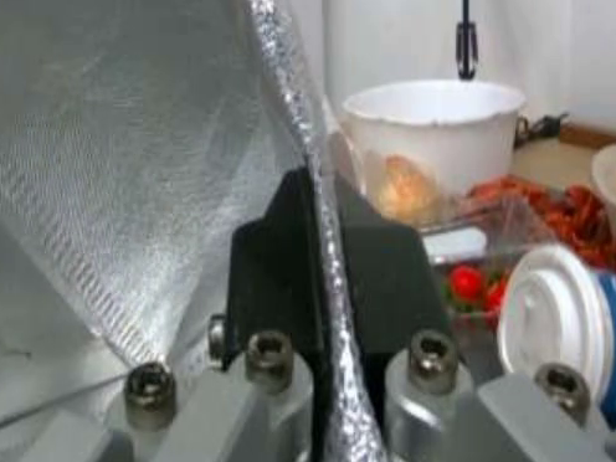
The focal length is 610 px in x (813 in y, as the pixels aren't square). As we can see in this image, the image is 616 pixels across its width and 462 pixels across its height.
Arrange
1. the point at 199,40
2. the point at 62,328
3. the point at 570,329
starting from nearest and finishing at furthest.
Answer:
1. the point at 199,40
2. the point at 62,328
3. the point at 570,329

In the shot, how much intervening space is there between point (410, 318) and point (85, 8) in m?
0.12

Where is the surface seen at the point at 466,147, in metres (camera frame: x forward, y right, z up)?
(0.701, 0.180, 0.072)

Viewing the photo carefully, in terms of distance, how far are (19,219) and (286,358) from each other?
13.5 centimetres

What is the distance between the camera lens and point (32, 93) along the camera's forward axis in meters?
0.18

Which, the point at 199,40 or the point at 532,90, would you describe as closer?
the point at 199,40

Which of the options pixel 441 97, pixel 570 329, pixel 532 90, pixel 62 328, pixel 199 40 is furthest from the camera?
pixel 532 90

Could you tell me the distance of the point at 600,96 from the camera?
93.0cm

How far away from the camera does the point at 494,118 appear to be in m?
0.70

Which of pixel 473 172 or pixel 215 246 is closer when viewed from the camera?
pixel 215 246

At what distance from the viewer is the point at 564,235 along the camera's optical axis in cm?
60.7

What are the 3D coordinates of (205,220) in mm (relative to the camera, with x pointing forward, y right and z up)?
(194, -33, 3)

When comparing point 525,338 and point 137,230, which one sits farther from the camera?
point 525,338

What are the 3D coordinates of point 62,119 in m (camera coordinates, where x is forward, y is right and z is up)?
(0.186, -0.078, 0.026)

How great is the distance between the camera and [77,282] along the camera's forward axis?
0.657 ft

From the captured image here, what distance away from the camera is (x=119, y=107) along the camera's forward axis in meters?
0.19

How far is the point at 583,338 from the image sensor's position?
0.37 m

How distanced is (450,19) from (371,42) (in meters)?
0.25

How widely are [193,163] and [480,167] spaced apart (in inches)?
22.73

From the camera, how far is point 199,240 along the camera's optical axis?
0.20m

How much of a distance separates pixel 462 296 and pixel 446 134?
21.0cm

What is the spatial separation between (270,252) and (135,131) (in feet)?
0.29

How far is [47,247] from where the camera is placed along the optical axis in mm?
197
